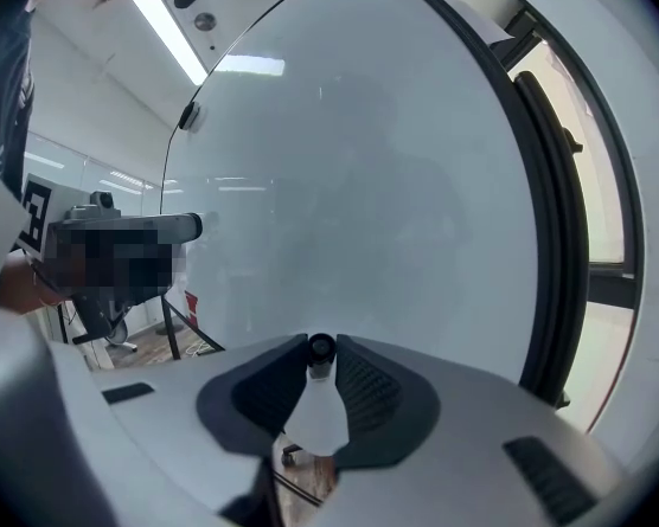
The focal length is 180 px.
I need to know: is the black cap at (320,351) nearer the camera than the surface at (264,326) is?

yes

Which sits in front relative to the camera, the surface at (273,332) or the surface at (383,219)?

surface at (383,219)

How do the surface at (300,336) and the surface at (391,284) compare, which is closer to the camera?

surface at (300,336)

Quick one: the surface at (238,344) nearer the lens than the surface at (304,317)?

no

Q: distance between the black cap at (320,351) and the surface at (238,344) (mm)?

258

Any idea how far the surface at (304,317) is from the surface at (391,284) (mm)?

107

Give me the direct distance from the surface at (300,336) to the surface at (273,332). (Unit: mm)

146

